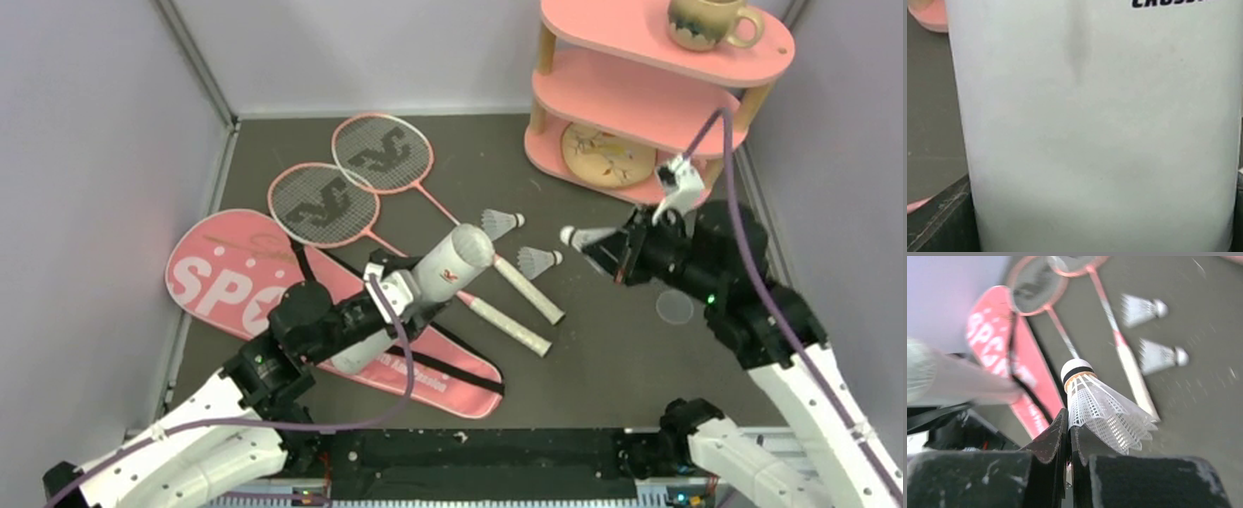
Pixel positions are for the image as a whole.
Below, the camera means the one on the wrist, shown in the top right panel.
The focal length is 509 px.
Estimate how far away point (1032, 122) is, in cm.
9.1
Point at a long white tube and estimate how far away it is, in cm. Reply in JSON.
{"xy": [1098, 53], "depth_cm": 8.4}
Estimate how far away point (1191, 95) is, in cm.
9.2
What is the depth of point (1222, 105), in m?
0.10
